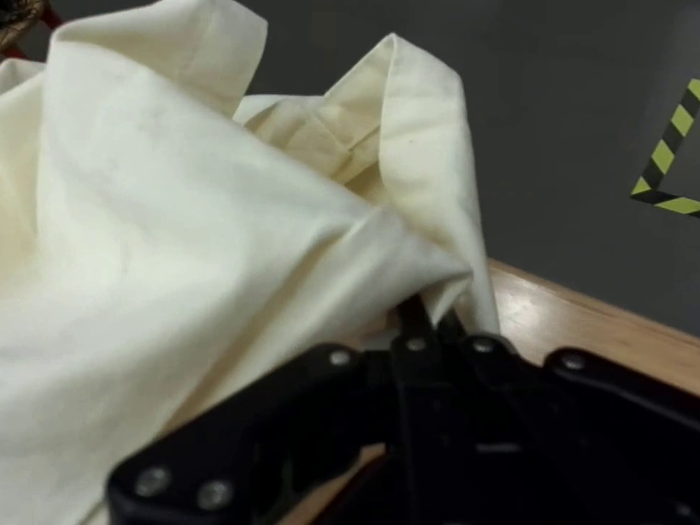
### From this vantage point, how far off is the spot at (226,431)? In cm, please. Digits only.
9.3

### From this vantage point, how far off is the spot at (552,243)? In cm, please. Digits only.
134.4

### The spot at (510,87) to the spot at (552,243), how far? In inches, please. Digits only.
22.8

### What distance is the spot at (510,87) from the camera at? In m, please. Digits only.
1.657

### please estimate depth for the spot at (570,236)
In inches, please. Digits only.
52.9

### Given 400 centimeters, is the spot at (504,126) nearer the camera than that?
Yes.

